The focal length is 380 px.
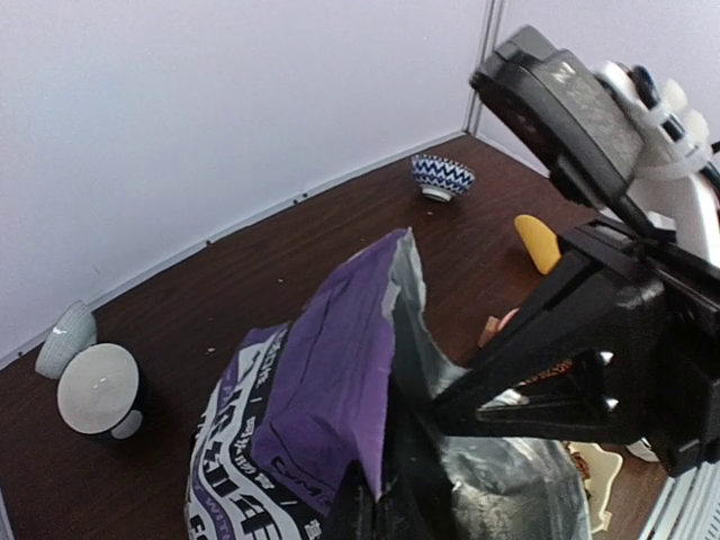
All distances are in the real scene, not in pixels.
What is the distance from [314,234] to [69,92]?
411 millimetres

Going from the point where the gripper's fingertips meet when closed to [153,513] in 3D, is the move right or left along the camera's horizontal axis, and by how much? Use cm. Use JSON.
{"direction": "left", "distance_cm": 22.6}

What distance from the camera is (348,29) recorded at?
51.6cm

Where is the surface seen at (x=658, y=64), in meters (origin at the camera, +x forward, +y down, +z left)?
(0.485, -0.407, -0.541)

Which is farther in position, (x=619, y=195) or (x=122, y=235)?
(x=122, y=235)

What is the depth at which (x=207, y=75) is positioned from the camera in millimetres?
423

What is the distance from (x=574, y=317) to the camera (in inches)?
4.02

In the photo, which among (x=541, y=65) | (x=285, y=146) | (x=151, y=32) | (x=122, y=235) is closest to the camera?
(x=541, y=65)

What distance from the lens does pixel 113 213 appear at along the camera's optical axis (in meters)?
0.439

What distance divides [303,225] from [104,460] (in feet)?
1.468

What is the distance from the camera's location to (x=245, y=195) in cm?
59.1

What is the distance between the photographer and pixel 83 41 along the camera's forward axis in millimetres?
282

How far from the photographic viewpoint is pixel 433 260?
562 mm

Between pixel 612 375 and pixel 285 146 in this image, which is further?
pixel 285 146

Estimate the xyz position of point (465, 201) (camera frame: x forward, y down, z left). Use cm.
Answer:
(66.9, -14.7, -17.5)

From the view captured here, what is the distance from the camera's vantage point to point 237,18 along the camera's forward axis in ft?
1.297

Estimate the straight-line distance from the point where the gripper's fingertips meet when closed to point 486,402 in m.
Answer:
0.048

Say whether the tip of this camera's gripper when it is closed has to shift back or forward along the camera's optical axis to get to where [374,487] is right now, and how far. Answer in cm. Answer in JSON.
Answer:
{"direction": "back", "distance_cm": 1.8}

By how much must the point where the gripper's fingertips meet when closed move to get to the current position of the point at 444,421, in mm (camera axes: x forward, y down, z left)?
(35, -3, -26)

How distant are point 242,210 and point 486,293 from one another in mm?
412

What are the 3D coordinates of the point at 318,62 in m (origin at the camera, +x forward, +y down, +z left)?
(0.525, -0.346, 0.080)

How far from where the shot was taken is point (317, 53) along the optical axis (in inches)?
20.22

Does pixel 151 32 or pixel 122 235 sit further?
pixel 122 235

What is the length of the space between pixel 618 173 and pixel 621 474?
43.7 centimetres

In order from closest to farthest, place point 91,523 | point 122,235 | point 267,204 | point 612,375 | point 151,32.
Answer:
point 612,375
point 91,523
point 151,32
point 122,235
point 267,204

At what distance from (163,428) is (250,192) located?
389 millimetres

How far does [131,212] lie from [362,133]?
43.6 centimetres
